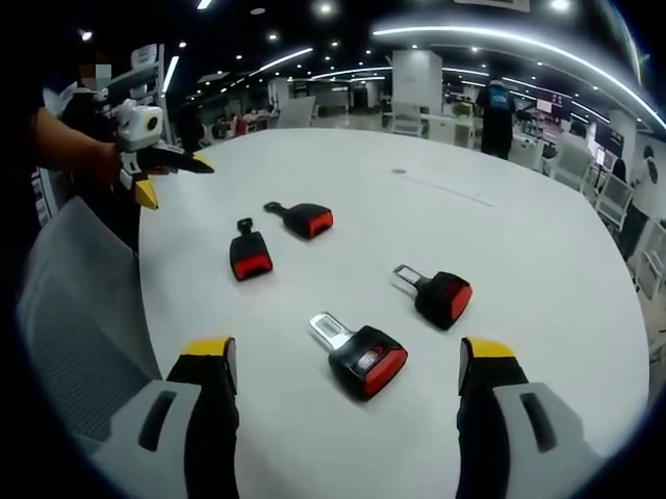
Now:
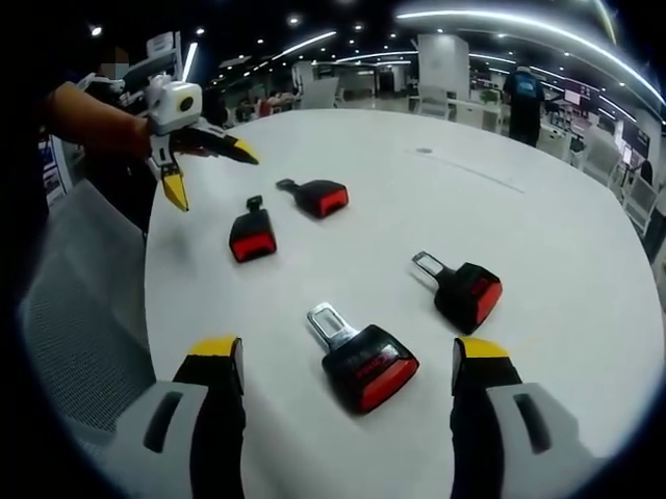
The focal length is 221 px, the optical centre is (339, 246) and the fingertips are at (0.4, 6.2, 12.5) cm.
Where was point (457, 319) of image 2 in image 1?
[434, 318]
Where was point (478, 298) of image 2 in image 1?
[451, 300]
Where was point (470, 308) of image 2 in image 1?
[445, 308]
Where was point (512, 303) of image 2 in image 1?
[485, 305]
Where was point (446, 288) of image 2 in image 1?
[424, 293]
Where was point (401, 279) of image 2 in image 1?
[384, 288]
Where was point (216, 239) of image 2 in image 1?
[214, 260]
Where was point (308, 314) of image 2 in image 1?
[309, 322]
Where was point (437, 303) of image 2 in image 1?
[417, 306]
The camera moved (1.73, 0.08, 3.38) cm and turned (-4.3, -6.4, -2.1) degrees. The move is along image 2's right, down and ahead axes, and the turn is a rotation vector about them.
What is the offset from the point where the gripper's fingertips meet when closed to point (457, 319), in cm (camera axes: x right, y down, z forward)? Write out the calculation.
In image 1: (434, 318)
Lens distortion: large, but it mostly cancels out here
With the camera's turn undone = (434, 318) rotated by (4.3, 6.4, 2.1) degrees = (460, 307)
Parallax in y = 307 - 319 = -12 px
Pixels from centre = 307 - 246 = 61 px
Depth = (focal length * move down - pixels from centre * move ahead) / parallax = (221 * 0.08 - 61 * 3.38) / (-12) = (17.68 - 206.18) / (-12) = -188.5 / (-12) = 15.7 cm
Right of the camera ~ 9.8 cm
Down from the camera ~ 6.1 cm
From the fingertips = (right, down, depth) - fingertips = (9.8, 6.1, 15.7) - (0.4, 6.2, 12.5) = (9.4, -0.1, 3.2) cm
Between the fingers? no
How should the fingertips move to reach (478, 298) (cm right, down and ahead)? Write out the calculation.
In image 1: (451, 300)
Lens distortion: too large to triangulate
Estimated depth ~ 13.7 cm
Right of the camera ~ 10.3 cm
Down from the camera ~ 3.9 cm
From the fingertips = (right, down, depth) - fingertips = (10.3, 3.9, 13.7) - (0.4, 6.2, 12.5) = (9.9, -2.3, 1.2) cm
Between the fingers? no
